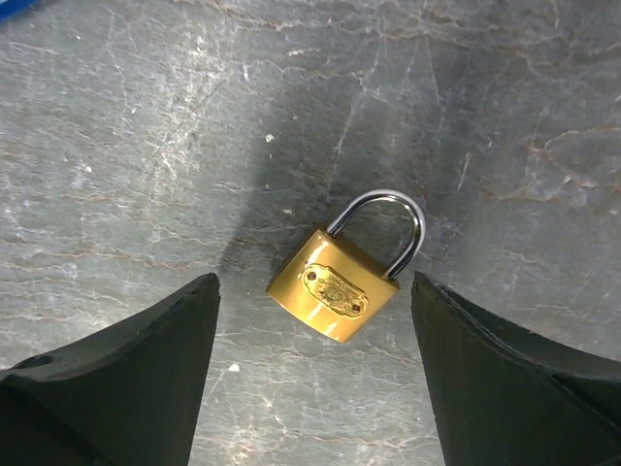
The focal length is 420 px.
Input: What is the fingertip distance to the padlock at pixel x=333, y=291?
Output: approximately 1 centimeter
